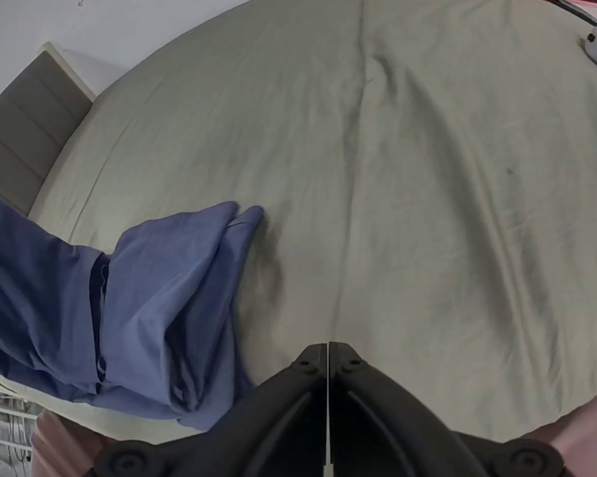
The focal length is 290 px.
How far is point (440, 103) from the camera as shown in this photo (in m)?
0.232

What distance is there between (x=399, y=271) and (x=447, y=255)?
0.035 meters

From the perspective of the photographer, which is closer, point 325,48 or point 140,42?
point 325,48

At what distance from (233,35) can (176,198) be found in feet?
1.665

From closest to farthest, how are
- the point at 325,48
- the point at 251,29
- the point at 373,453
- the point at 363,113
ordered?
the point at 373,453 → the point at 363,113 → the point at 325,48 → the point at 251,29

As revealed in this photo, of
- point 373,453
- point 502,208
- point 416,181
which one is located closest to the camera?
point 373,453

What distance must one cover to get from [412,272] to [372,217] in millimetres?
52

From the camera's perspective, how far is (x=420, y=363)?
0.151 metres

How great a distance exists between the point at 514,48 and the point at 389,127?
23.8cm

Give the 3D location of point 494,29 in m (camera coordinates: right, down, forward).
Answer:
(0.276, -0.303, 0.272)

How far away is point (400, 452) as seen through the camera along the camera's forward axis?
50mm

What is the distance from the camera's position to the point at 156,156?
0.387 metres

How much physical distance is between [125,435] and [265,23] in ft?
2.490

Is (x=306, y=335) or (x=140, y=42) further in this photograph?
(x=140, y=42)

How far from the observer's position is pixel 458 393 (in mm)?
133

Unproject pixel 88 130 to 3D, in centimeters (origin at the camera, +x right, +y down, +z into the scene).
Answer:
(-67.1, -33.0, 71.1)

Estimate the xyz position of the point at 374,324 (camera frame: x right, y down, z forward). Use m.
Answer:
(0.048, 0.055, 0.173)

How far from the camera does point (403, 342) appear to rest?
161 millimetres

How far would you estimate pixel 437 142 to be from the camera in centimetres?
21.5

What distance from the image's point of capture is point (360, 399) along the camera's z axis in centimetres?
7.1

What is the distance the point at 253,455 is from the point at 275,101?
0.356m

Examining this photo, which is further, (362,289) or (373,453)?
(362,289)

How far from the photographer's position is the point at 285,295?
0.206 m
